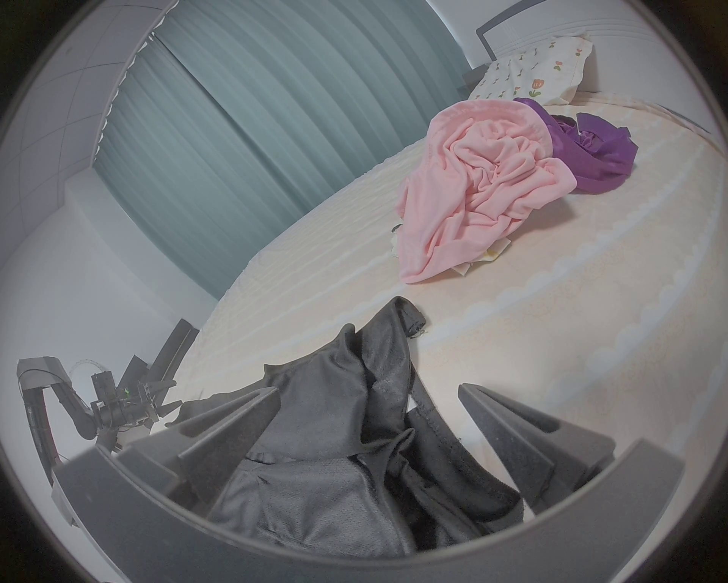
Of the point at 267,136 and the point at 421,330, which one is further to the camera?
the point at 267,136

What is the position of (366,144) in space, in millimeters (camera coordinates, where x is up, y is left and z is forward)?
(999, -14, 1139)

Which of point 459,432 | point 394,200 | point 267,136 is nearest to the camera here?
point 459,432

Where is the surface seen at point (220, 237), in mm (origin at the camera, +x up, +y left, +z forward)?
(520, 1385, 1595)

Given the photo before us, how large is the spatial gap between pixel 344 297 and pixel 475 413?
8.51 inches

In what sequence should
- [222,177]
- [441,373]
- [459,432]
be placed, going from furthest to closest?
[222,177] → [441,373] → [459,432]

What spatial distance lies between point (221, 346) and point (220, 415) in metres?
0.550

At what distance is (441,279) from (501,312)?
68 millimetres

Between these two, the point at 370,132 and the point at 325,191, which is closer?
the point at 370,132

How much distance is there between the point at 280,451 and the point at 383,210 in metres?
0.434

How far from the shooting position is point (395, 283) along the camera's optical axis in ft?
0.746

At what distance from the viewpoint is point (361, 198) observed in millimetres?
595

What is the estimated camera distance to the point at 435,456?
0.089 m

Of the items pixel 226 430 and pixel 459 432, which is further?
pixel 459 432

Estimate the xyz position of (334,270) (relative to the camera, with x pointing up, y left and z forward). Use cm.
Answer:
(3.7, 5.3, 34.5)

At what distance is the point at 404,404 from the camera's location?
0.393 feet

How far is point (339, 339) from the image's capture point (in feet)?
0.619

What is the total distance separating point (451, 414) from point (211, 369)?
56.1cm

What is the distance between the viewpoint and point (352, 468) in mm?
102

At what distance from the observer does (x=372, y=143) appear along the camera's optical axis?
1.135 meters

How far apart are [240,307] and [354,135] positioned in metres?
1.255

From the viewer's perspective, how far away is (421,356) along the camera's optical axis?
0.483ft

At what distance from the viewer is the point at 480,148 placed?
144mm
